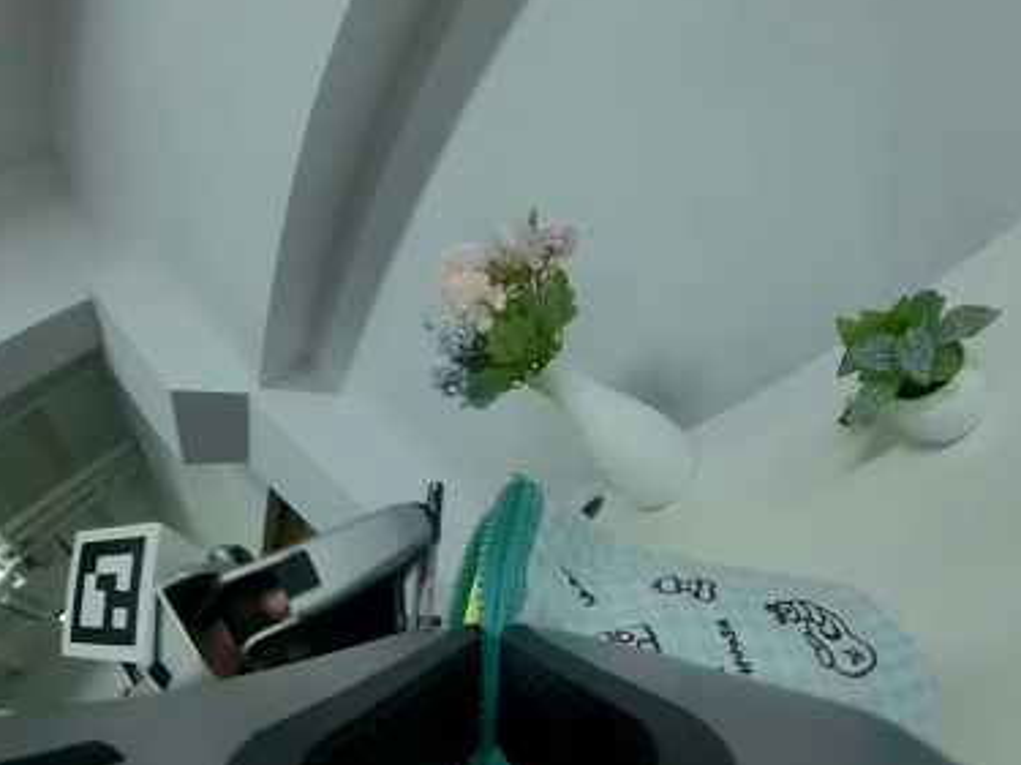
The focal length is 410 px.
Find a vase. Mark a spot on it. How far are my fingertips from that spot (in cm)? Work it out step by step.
Where the fingertips would meet: pixel (468, 615), depth ≈ 10.7 cm
Vase: pixel (643, 456), depth ≈ 41.3 cm
Forward = object depth − fingertip depth = 41.3 − 10.7 = 30.6 cm
Right of the fingertips ≈ 16.3 cm
Down from the fingertips ≈ -1.8 cm
Straight-line distance = √(forward² + right² + down²) = √(30.6² + 16.3² + (-1.8)²) = 34.7 cm
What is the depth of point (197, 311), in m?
0.949
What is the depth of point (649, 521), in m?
0.433
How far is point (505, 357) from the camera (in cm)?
39.8
